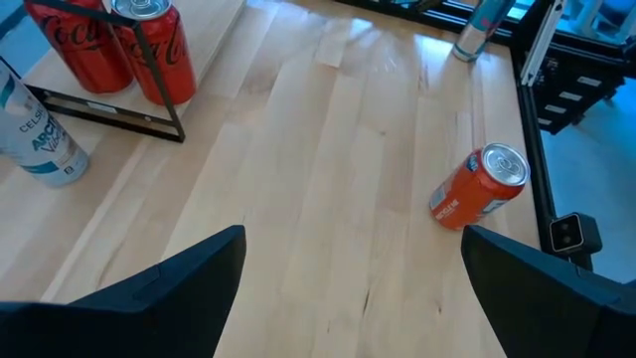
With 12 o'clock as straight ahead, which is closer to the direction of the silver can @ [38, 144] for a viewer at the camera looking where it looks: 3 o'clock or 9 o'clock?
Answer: 9 o'clock
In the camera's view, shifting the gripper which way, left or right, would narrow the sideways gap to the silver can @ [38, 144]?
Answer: Left
